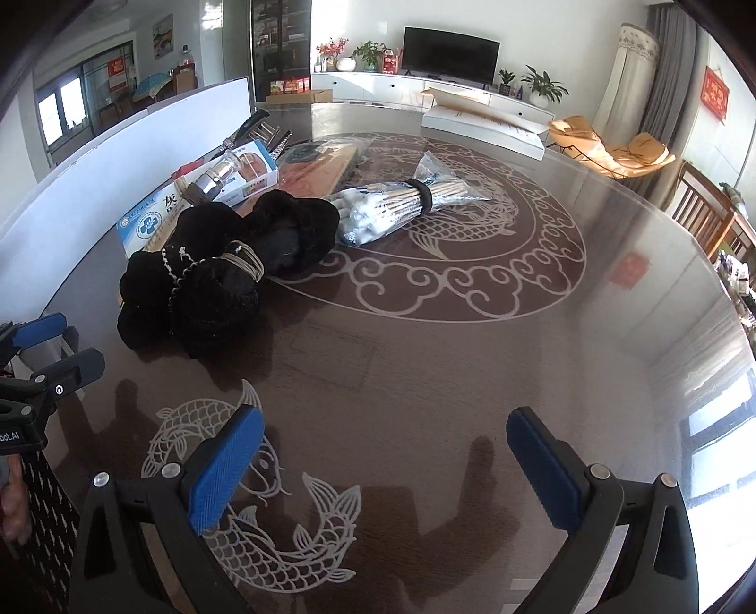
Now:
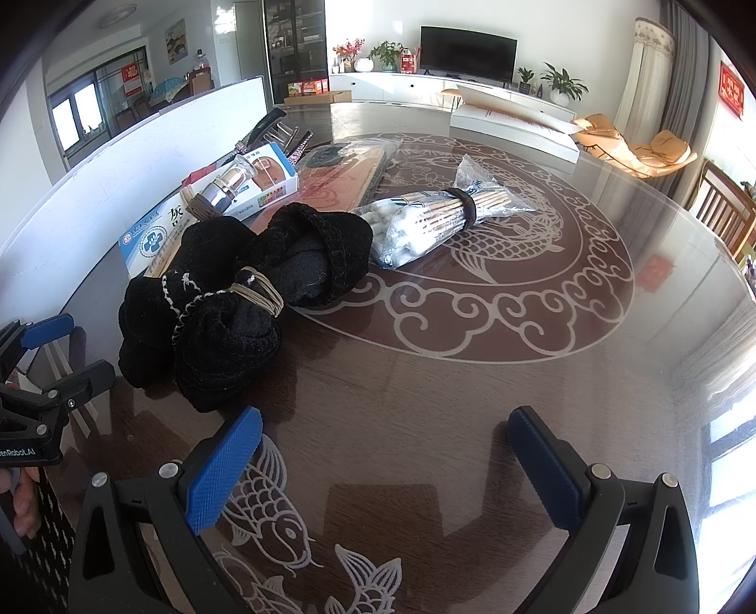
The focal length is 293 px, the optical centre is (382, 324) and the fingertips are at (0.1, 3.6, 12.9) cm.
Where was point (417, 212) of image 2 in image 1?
[377, 199]
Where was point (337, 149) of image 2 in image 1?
[314, 147]
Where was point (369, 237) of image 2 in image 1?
[336, 219]
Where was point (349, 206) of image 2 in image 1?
[322, 195]
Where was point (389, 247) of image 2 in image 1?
[353, 226]
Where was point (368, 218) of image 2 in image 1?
[337, 204]
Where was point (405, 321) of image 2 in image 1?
[365, 288]
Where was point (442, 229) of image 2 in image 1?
[400, 214]
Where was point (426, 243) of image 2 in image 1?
[385, 226]
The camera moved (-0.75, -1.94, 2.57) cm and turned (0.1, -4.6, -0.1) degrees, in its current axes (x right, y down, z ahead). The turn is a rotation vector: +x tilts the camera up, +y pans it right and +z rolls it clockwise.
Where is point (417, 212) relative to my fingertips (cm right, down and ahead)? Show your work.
Same point in image 1: (377, 199)
Lens distortion: too large to triangulate
Depth ~ 14.6 cm
Right of the camera ~ 1.9 cm
Down from the camera ~ -5.9 cm
From the fingertips = (right, down, depth) - fingertips = (1.9, -5.9, 14.6) - (0.1, 3.6, 12.9) = (1.8, -9.5, 1.7) cm
Between the fingers? no
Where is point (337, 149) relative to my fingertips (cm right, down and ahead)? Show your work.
Same point in image 1: (314, 147)
Lens distortion: too large to triangulate
Depth ~ 25.8 cm
Right of the camera ~ -4.6 cm
Down from the camera ~ -18.0 cm
From the fingertips = (right, down, depth) - fingertips = (-4.6, -18.0, 25.8) - (0.1, 3.6, 12.9) = (-4.7, -21.6, 12.9) cm
Between the fingers? no
